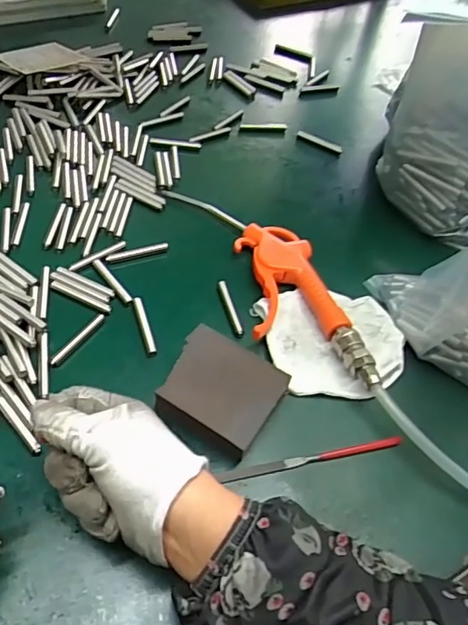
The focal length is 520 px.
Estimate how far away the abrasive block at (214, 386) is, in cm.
38.6
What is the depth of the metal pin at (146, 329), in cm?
43.1
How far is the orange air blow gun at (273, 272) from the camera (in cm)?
46.7
